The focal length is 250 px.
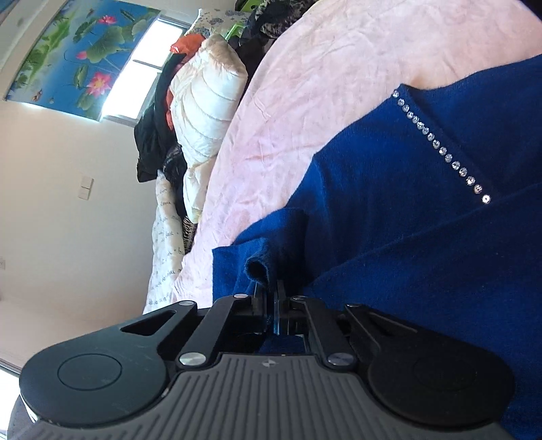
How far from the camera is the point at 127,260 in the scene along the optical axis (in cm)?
181.0

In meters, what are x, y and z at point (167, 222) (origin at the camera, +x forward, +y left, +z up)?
(0.828, 0.345, 0.016)

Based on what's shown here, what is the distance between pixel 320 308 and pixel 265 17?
60.7cm

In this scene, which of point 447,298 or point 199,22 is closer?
point 447,298

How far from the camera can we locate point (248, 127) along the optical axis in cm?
42.4

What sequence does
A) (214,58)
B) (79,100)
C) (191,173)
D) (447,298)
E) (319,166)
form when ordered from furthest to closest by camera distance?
1. (79,100)
2. (191,173)
3. (214,58)
4. (319,166)
5. (447,298)

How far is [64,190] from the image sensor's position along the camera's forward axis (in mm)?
1494

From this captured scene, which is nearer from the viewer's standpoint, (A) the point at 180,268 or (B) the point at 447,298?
(B) the point at 447,298

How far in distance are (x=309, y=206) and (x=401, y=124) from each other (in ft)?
0.339

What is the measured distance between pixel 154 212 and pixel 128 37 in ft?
5.344

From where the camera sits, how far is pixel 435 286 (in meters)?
0.105

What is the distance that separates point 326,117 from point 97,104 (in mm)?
2103

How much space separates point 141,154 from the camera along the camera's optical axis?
0.942m

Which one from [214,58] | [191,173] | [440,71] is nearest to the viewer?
[440,71]

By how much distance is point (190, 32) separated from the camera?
4.877ft

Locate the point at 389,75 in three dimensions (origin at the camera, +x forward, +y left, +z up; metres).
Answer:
(0.168, -0.103, 0.129)

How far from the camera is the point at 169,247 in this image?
0.778 m

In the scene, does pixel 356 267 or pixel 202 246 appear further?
pixel 202 246

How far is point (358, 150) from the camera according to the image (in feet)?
0.580

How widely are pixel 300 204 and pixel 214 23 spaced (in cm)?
206.4

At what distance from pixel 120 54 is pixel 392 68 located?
2.324 meters

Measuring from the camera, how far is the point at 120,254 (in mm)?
1782

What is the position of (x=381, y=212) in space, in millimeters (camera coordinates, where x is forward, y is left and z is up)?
(151, -73, 10)
